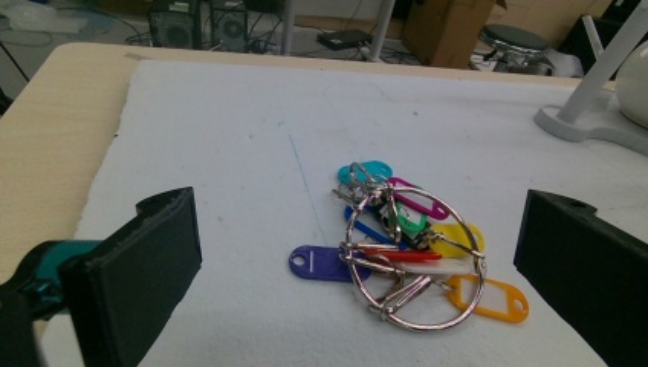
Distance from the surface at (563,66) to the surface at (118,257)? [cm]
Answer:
256.0 centimetres
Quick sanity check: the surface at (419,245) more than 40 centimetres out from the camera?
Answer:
nope
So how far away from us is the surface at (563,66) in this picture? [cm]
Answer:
200.6 centimetres
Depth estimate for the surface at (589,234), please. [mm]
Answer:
72 millimetres
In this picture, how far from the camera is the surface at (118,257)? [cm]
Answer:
5.6 centimetres
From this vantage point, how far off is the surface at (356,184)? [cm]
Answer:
23.3 centimetres
